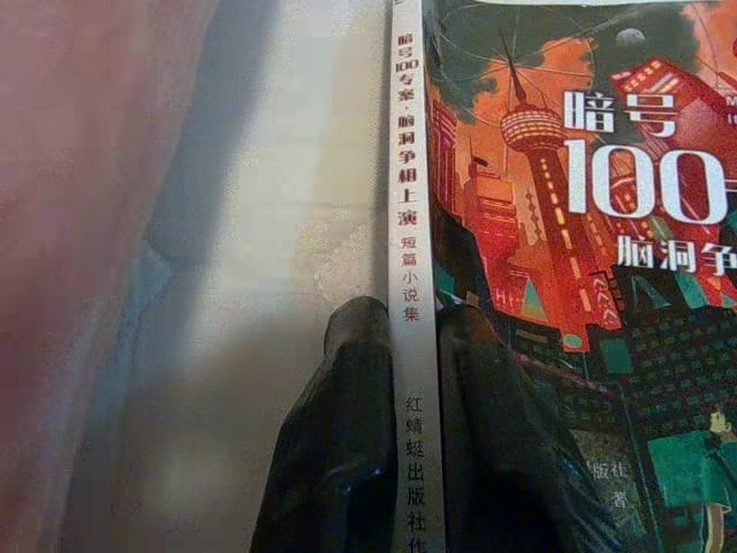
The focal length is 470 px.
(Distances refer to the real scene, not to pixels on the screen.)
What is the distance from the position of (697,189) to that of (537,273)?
0.051 meters

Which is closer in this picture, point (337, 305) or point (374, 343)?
point (374, 343)

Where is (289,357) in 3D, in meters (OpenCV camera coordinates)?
(-0.019, 0.018, 0.105)

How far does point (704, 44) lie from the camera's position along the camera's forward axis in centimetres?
13.9

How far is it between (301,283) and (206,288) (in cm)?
2.2

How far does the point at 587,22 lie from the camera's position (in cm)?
14.2

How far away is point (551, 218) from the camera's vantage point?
11.8cm

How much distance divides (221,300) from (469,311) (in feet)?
0.184

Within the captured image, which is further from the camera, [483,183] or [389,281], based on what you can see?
[483,183]

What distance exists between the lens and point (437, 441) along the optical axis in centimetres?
7.9

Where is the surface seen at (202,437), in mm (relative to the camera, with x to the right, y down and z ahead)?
(-36, 33, 97)

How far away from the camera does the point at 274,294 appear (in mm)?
110

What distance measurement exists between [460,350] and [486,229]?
4.8 centimetres

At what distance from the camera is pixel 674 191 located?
122 millimetres

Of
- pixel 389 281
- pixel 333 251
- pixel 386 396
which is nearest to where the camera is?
pixel 386 396

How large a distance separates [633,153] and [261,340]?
107 mm

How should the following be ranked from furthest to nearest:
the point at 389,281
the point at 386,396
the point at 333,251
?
the point at 333,251 > the point at 389,281 > the point at 386,396

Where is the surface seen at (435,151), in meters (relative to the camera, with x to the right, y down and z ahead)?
(0.016, -0.033, 0.125)

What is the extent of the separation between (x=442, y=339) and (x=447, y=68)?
0.088 meters

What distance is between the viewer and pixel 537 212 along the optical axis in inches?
4.66

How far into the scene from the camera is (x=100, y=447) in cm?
9.2

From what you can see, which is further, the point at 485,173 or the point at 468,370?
the point at 485,173

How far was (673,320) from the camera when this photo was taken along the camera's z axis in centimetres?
10.8
